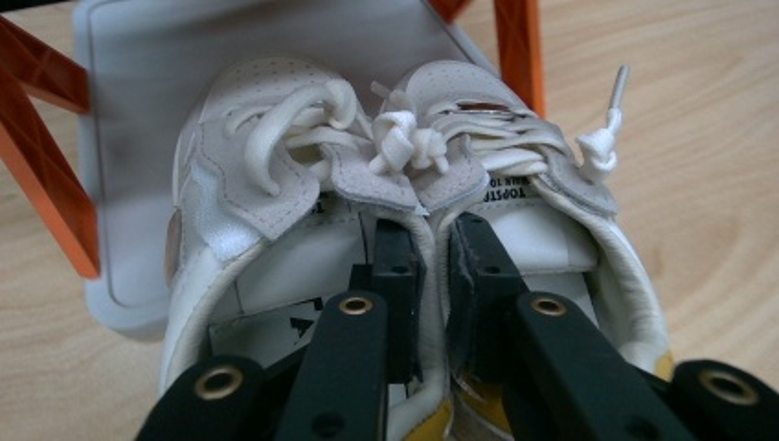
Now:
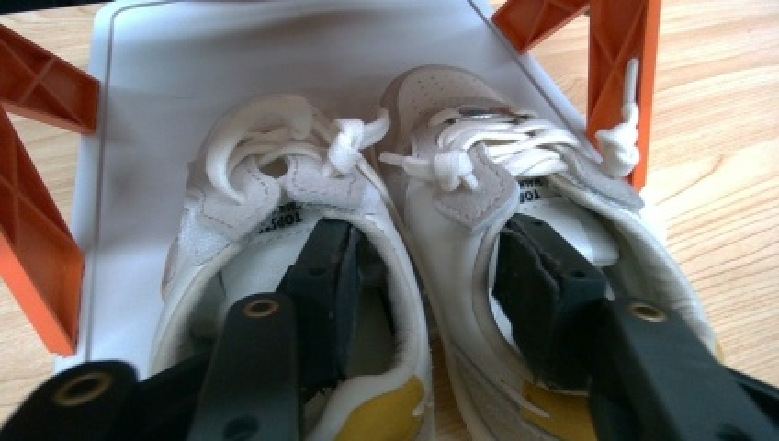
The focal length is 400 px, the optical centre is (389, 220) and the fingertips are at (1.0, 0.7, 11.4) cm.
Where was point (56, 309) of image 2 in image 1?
[82, 244]
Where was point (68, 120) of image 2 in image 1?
[69, 101]
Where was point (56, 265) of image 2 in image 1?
[75, 213]
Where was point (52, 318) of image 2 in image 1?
[81, 250]
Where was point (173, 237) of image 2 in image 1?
[170, 200]
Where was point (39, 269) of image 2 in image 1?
[66, 213]
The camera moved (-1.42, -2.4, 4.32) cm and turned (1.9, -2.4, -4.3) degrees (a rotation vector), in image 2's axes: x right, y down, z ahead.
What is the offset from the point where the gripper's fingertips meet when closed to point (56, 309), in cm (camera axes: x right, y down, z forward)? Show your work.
In image 1: (82, 244)
Lens distortion: small
Corrected for the turn = (82, 244) rotated by (-1.9, 2.4, 4.3) degrees = (106, 235)
Shift in y = 235 - 309 = -74 px
Pixels from centre = 235 - 220 = 15 px
Depth = (focal length * move down - pixels from centre * move ahead) / shift = (400 * (-2.4) - 15 * 4.32) / (-74) = (-960 - 64.8) / (-74) = -1024.8 / (-74) = 13.8 cm
Right of the camera = (x - centre x) * depth / focal length = (56 - 389) * 13.8 / 400 = -11.5 cm
Down from the camera = (y - centre y) * depth / focal length = (309 - 220) * 13.8 / 400 = 3.1 cm
Offset = (right, down, depth) - fingertips = (-11.5, 3.1, 13.8) - (1.0, 0.7, 11.4) = (-12.5, 2.4, 2.4) cm
Is that point where the fingertips would close? no
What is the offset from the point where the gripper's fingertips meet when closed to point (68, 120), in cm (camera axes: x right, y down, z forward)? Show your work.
In image 1: (69, 101)
Lens distortion: small
Corrected for the turn = (69, 101) rotated by (-1.9, 2.4, 4.3) degrees = (107, 97)
Shift in x = 107 - 68 = 39 px
Pixels from centre = 107 - 389 = -282 px
Depth = (focal length * move right - pixels from centre * move ahead) / shift = (400 * (-1.42) - (-282) * 4.32) / 39 = (-568 - (-1218.24)) / 39 = 650.24 / 39 = 16.7 cm
Right of the camera ~ -13.6 cm
Down from the camera ~ -4.2 cm
Offset = (right, down, depth) - fingertips = (-13.6, -4.2, 16.7) - (1.0, 0.7, 11.4) = (-14.6, -4.9, 5.3) cm
Is that point where the fingertips would close? no
